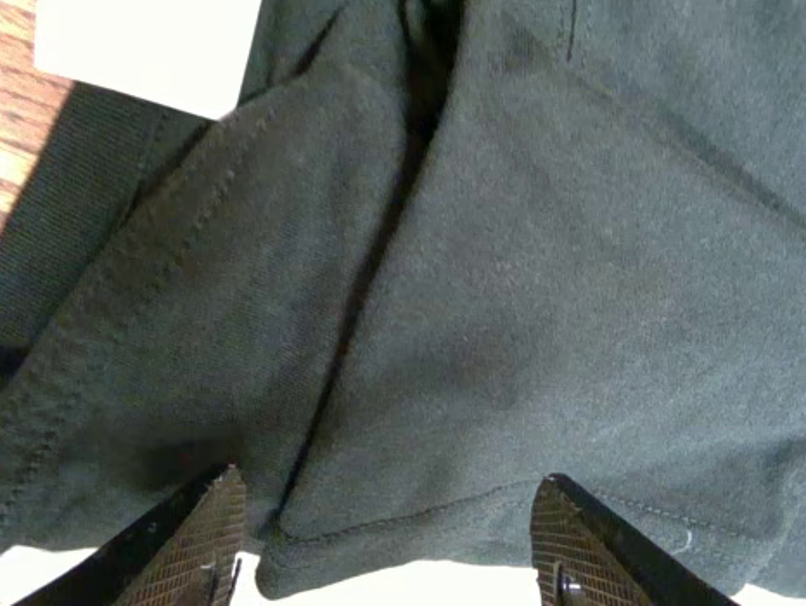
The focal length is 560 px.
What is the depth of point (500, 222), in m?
0.128
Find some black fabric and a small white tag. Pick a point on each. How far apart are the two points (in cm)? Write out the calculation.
Black fabric: at (538, 248), depth ≈ 13.2 cm
Small white tag: at (151, 40), depth ≈ 10.5 cm
Offset in the image plane ≈ 8.8 cm
Depth offset = 13.2 - 10.5 = 2.7 cm
Straight-line distance = √(offset in the image plane² + depth offset²) = √(8.8² + 2.7²) = 9.2 cm
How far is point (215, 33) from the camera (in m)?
0.108
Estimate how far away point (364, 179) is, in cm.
12.2
